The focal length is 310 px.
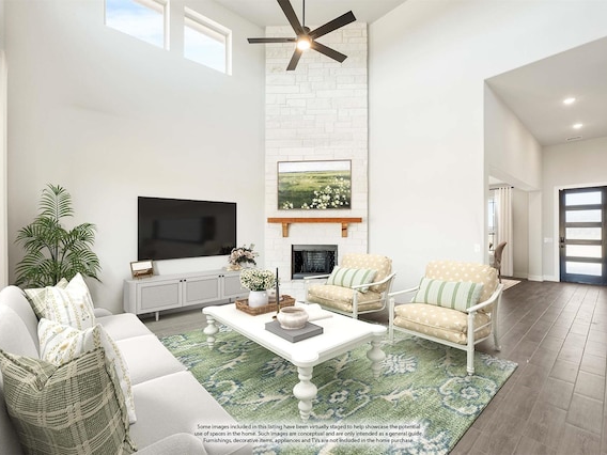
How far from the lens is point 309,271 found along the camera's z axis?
563 centimetres

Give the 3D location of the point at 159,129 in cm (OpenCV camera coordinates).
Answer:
(-209, -143, 453)

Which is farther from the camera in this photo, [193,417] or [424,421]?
[424,421]

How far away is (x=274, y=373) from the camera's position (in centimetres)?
260

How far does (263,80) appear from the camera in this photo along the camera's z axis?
5702 mm

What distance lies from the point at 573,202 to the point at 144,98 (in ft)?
29.1

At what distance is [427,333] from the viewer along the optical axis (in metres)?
2.84

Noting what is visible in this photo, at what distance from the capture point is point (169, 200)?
460cm

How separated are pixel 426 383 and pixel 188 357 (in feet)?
7.03

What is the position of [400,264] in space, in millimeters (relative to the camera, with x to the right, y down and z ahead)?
(1585, 603, 5007)

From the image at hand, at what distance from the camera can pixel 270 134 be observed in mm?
5617

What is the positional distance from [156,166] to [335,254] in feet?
10.5

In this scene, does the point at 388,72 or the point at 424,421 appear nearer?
the point at 424,421

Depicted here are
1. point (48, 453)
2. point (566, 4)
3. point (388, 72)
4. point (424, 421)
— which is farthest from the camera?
point (388, 72)

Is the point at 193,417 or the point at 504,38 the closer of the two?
the point at 193,417

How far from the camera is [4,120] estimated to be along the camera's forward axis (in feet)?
9.53

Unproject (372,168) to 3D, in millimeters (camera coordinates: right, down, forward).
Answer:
(1217, -1044, 5401)

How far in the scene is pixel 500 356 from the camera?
116 inches

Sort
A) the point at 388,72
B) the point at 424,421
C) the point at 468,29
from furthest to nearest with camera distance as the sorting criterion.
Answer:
the point at 388,72, the point at 468,29, the point at 424,421

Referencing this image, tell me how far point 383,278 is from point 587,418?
7.41ft

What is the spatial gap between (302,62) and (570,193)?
21.9 feet

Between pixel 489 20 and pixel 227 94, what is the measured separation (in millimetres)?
4008

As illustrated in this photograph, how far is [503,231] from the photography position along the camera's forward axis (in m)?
7.72
